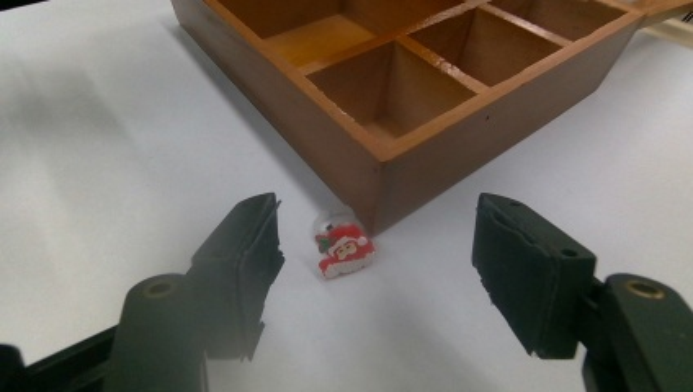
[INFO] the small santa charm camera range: 0.145 meters
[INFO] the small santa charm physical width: 0.019 meters
